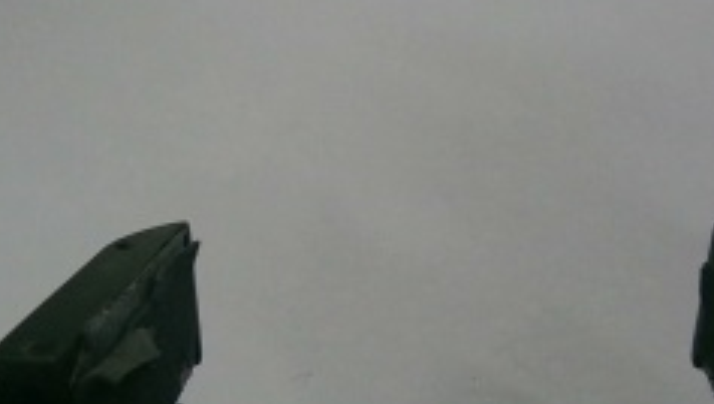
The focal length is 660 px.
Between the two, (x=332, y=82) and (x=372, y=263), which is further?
(x=332, y=82)

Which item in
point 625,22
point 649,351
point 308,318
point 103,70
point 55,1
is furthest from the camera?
point 55,1

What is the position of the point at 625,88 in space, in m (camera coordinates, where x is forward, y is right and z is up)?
(0.192, 0.079, 0.033)

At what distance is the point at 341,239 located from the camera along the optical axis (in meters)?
0.185

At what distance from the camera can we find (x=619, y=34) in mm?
203

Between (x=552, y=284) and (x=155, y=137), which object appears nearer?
(x=552, y=284)

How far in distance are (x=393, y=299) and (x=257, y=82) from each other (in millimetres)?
93

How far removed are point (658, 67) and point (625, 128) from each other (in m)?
0.025

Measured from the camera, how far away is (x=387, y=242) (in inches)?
7.14

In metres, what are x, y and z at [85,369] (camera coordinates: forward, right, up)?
(0.068, -0.028, -0.017)

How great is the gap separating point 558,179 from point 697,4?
0.078 meters

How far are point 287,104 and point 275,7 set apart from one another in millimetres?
46

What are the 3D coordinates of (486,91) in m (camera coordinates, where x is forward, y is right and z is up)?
(0.201, 0.040, 0.034)

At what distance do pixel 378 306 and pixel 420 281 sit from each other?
13 mm

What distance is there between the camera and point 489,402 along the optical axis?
0.153m

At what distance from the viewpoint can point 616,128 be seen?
0.185 metres

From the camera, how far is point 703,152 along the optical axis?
176 mm

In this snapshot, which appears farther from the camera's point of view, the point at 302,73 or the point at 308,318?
the point at 302,73

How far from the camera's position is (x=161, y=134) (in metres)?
0.219

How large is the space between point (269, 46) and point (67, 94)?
2.92 inches

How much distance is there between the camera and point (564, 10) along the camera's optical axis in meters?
0.212

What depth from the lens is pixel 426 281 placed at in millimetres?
173

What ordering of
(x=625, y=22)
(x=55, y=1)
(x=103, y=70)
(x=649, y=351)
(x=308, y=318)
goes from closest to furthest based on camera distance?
(x=649, y=351)
(x=308, y=318)
(x=625, y=22)
(x=103, y=70)
(x=55, y=1)
